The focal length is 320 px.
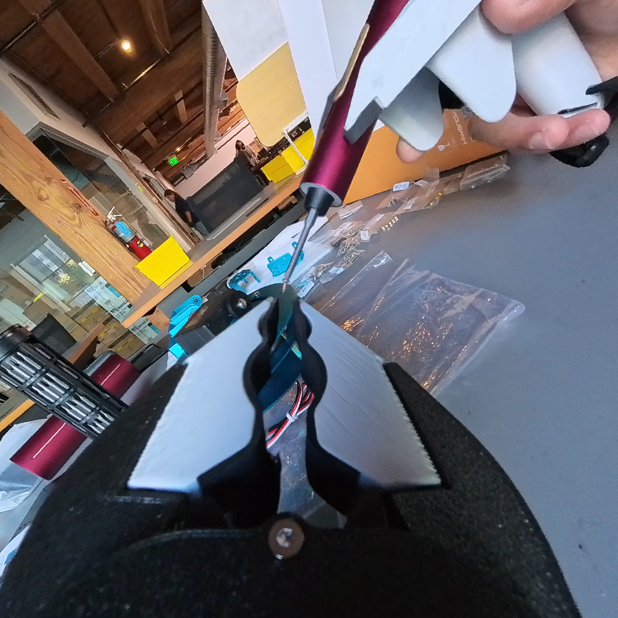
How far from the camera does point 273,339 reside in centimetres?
13.0

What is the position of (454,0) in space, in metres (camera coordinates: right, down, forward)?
(0.048, -0.101, 0.118)

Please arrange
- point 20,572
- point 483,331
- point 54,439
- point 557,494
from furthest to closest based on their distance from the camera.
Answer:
point 54,439 → point 483,331 → point 557,494 → point 20,572

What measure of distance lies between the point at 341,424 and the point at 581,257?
20.8cm

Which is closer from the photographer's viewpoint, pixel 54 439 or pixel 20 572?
pixel 20 572

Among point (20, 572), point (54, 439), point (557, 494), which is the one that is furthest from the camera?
point (54, 439)

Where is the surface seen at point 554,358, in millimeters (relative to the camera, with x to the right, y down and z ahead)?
(120, 26, 162)

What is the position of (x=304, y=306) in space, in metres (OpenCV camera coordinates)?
(-0.002, 0.000, 0.127)

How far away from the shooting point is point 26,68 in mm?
4143

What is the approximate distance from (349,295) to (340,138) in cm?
20.8

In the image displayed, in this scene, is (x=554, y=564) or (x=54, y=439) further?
(x=54, y=439)

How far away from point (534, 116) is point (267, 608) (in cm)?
25.3

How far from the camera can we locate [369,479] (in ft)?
0.206

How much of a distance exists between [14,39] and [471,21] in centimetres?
451.9

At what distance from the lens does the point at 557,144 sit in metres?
0.179

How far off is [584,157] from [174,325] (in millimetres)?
583

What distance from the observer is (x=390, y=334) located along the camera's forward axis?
24.5 cm

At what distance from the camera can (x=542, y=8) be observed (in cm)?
13.3

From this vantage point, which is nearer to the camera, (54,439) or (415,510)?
(415,510)

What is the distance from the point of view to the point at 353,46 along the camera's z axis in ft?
1.701

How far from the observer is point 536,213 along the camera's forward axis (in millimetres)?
260

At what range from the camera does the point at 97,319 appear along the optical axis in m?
3.893
